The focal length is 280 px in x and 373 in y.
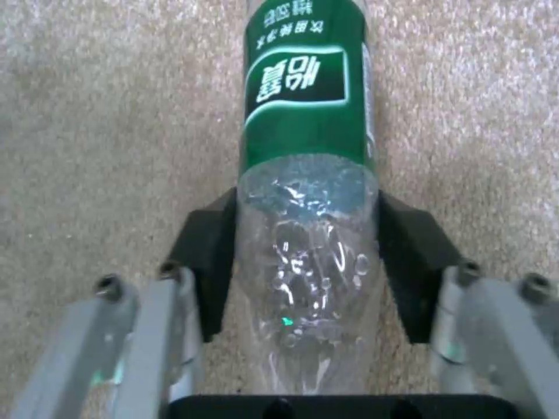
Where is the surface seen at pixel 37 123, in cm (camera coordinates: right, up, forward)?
(-15.9, 4.1, 18.4)

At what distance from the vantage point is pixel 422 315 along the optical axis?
3.46 inches

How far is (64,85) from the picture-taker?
0.187 m

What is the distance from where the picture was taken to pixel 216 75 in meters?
0.176

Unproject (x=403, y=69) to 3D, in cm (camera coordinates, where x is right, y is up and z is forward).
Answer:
(7.0, 5.9, 16.2)

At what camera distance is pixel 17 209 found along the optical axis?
172 millimetres

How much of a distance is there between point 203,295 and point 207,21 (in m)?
0.151

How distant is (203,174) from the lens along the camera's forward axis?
16.3cm

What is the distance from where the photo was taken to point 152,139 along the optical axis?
17.3 centimetres

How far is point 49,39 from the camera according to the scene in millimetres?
192

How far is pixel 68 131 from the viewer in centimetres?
18.1

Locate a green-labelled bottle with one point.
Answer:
(307,174)
